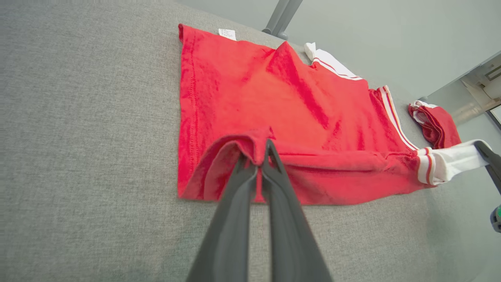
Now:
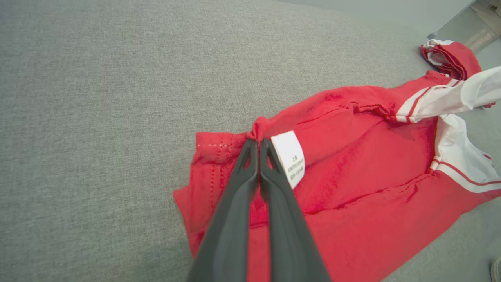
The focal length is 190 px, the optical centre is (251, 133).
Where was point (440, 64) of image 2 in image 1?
[423, 122]
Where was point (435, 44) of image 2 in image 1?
[420, 105]
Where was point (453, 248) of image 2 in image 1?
out of view
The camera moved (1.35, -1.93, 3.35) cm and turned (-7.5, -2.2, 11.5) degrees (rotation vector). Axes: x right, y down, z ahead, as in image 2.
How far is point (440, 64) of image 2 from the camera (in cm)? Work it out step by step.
In image 1: (423, 122)
Lens distortion: too large to triangulate
Depth by eye ≈ 36.4 cm
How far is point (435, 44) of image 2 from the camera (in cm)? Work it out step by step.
In image 1: (420, 105)
Lens distortion: too large to triangulate
Depth by eye ≈ 36.1 cm
